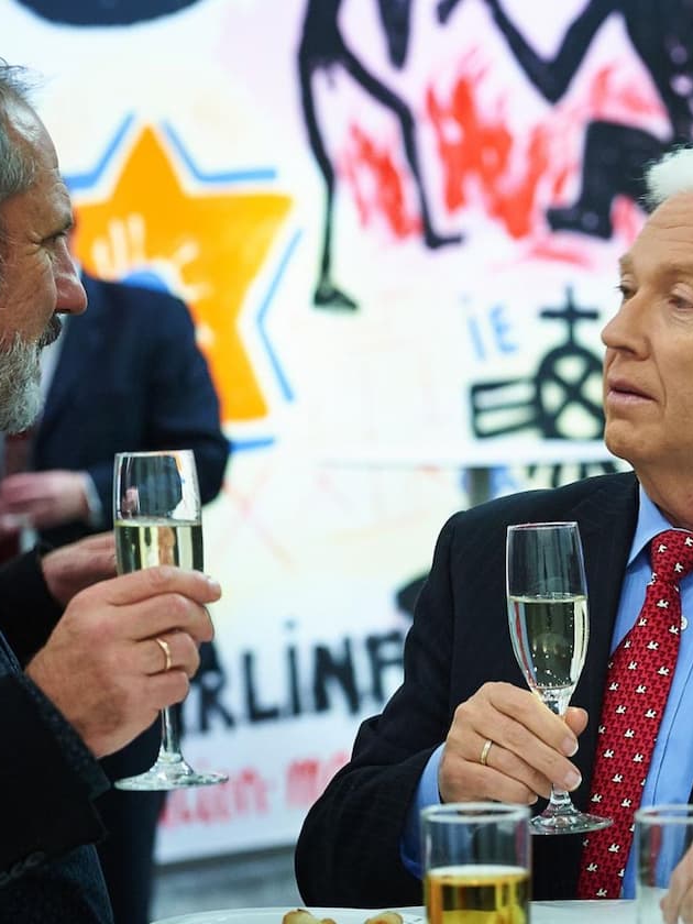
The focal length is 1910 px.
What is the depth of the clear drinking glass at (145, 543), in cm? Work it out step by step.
Edges: (167, 450), (171, 790)
Physical size: about 36.1 cm
Size in pixels = sqrt((171 - 167)^2 + (790 - 450)^2) = 340 px
Depth = focal length * physical size / size in pixels = 1910 * 36.1 / 340 = 202.8 cm
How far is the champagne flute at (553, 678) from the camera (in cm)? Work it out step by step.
Edges: (540, 524), (571, 835)
Physical size: about 34.4 cm
Size in pixels = sqrt((571 - 540)^2 + (835 - 524)^2) = 313 px
Depth = focal length * physical size / size in pixels = 1910 * 34.4 / 313 = 209.9 cm
